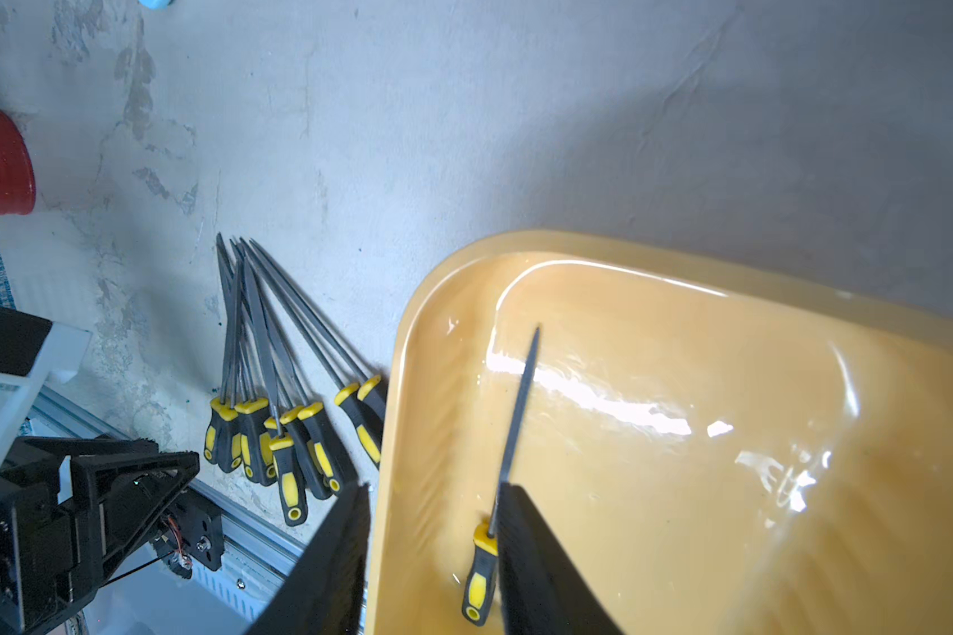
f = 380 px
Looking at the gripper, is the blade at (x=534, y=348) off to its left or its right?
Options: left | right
right
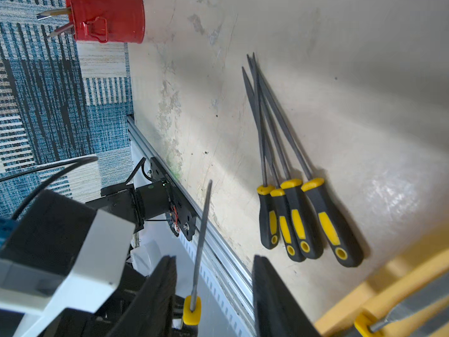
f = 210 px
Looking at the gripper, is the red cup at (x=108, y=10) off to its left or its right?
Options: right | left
left
